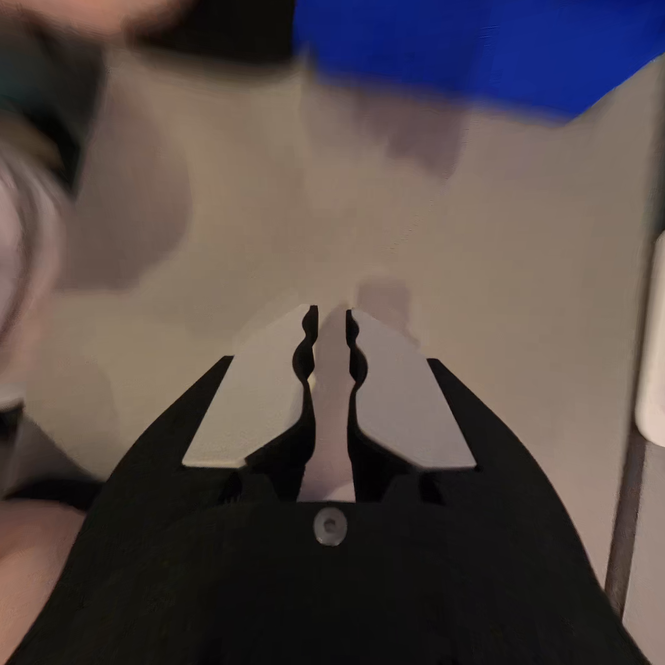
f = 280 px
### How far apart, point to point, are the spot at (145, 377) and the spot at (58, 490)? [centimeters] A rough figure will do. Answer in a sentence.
The vector from the spot at (145, 377) to the spot at (58, 490) has a length of 12 centimeters.

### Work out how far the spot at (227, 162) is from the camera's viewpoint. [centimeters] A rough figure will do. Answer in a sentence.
From the viewpoint of this photo, the spot at (227, 162) is 28 centimeters away.

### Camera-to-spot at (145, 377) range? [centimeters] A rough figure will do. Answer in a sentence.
The camera depth at the spot at (145, 377) is 27 centimeters.

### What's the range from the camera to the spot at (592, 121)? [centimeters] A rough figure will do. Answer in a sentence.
The spot at (592, 121) is at a depth of 28 centimeters.

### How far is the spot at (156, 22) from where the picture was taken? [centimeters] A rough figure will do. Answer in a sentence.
The spot at (156, 22) is at a depth of 26 centimeters.

